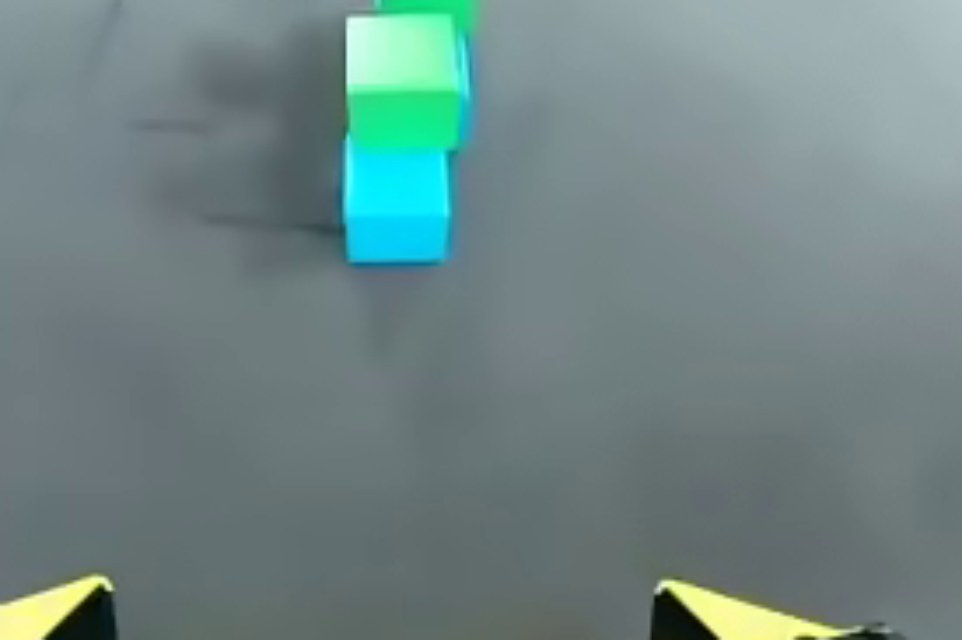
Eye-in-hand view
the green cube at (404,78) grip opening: 3.0 cm.
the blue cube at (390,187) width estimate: 3.0 cm.
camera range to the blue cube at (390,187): 21.0 cm.
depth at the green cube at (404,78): 18.9 cm.
